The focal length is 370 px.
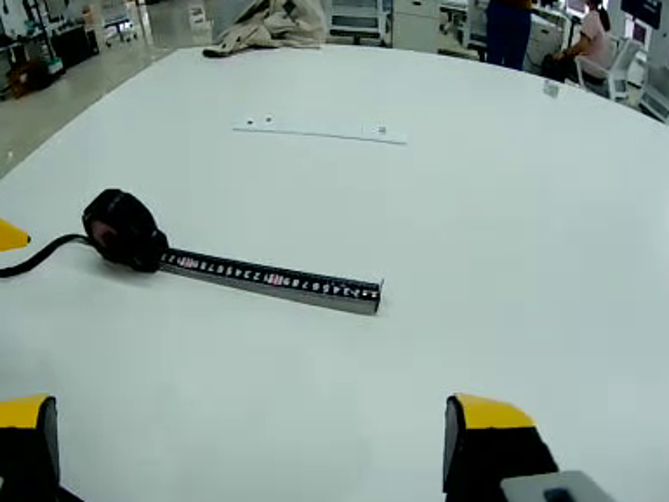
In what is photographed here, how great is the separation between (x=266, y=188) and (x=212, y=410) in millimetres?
302

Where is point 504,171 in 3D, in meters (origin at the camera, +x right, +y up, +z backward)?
(0.281, 0.121, -0.542)

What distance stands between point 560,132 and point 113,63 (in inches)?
182.34

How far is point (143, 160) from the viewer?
0.529 metres

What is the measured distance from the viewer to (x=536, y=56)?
2.624 metres

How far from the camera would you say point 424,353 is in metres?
0.322

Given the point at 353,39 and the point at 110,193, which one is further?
the point at 353,39

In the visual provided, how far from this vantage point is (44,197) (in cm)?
45.6

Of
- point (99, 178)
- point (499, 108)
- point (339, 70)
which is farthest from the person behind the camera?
point (339, 70)

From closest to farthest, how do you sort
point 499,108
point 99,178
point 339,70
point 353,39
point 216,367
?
point 216,367, point 99,178, point 499,108, point 339,70, point 353,39

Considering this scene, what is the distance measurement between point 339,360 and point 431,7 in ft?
11.138

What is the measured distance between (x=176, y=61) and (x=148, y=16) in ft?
17.366

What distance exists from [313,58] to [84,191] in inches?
28.21

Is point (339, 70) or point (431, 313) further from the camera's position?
point (339, 70)

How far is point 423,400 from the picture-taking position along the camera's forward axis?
0.953 ft

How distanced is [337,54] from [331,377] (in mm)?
923

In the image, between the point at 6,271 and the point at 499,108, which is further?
the point at 499,108

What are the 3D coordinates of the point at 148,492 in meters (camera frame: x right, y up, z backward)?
(-0.130, -0.192, -0.212)

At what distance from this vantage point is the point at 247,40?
980 mm

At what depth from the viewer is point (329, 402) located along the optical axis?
0.937ft

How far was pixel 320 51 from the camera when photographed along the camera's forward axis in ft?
3.181

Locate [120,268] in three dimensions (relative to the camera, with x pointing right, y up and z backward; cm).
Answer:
(-24.1, -2.3, -36.8)

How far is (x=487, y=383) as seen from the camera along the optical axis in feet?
0.991
